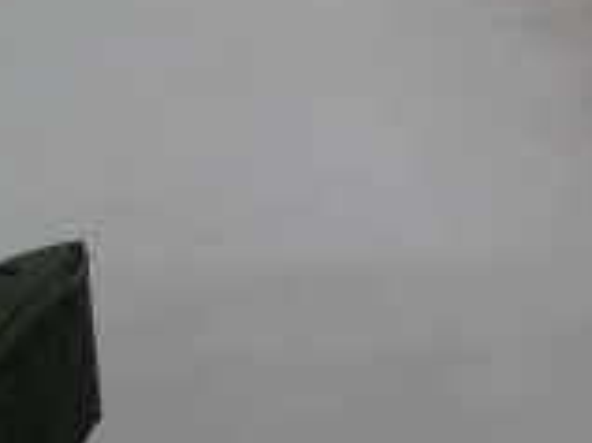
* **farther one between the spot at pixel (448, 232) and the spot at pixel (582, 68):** The spot at pixel (582, 68).
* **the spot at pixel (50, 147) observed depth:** 20 centimetres.
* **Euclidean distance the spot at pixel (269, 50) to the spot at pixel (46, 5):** 7 centimetres.
